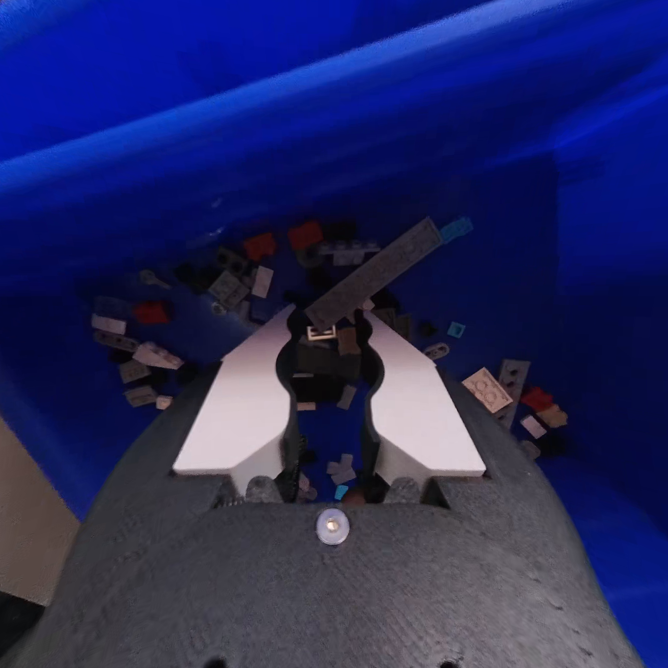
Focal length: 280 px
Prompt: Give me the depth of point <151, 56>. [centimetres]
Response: I'd say 6.1 cm.

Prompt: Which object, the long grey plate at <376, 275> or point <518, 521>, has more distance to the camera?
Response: The farther one is the long grey plate at <376, 275>.

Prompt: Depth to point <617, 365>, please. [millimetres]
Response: 136 mm or so.

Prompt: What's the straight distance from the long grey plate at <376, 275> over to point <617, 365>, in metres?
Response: About 0.125 m, straight-line.

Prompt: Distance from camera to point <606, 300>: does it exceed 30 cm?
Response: nope

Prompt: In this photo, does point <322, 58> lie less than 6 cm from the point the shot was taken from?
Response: nope

